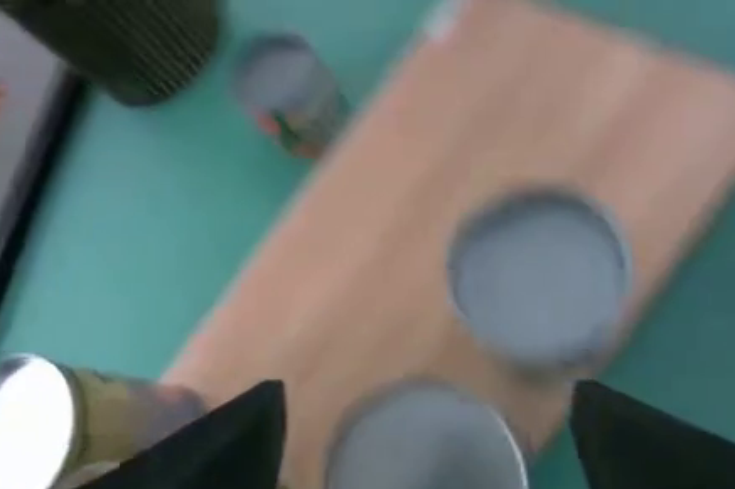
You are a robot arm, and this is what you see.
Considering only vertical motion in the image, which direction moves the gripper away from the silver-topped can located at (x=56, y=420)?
Up.

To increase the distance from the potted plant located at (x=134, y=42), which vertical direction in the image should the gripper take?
Down.

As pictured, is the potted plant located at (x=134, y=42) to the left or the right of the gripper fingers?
Left.

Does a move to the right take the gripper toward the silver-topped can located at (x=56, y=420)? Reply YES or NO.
NO.

